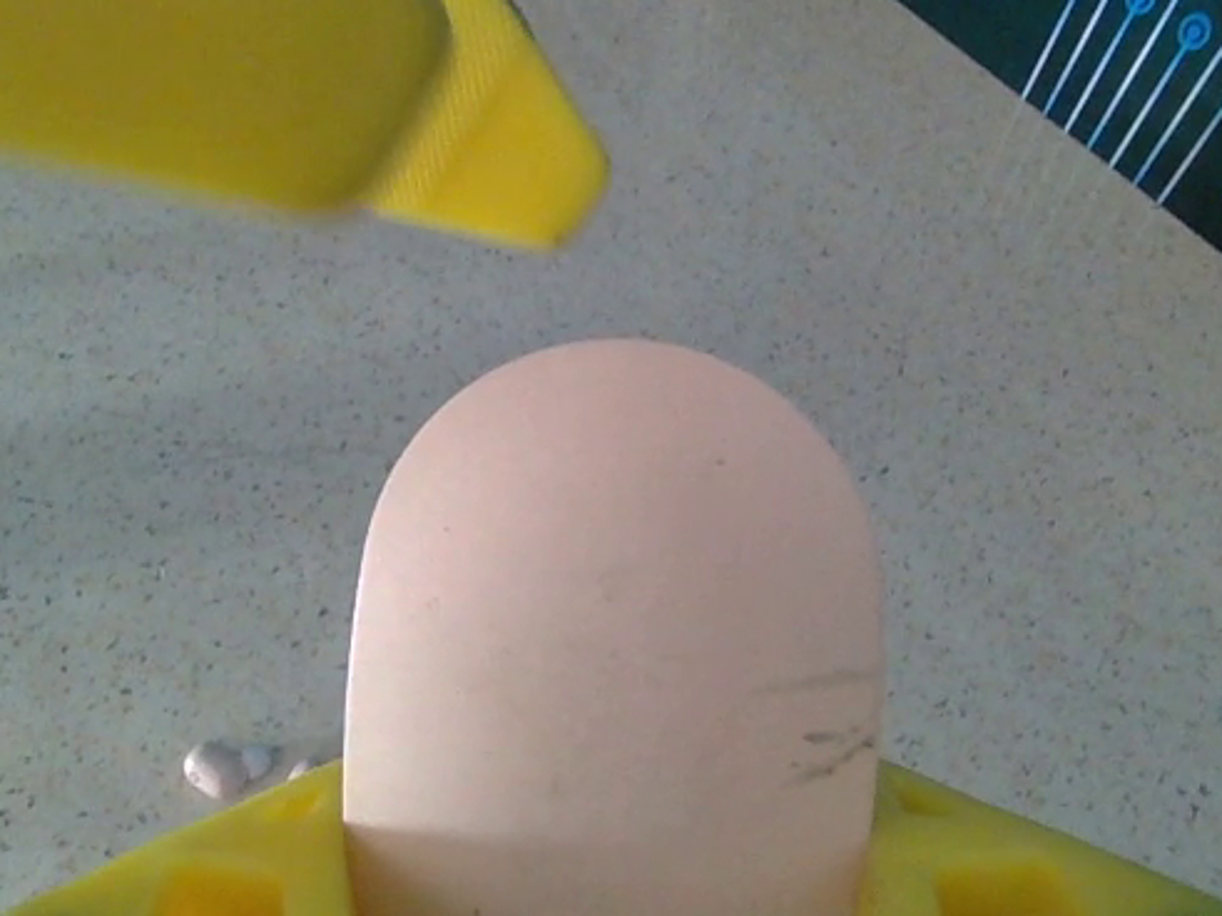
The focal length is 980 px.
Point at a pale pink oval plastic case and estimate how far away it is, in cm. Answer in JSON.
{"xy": [618, 685], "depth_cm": 7.0}
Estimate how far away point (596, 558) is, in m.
0.070
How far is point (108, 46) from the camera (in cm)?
5.6
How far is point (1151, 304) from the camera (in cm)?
50.6
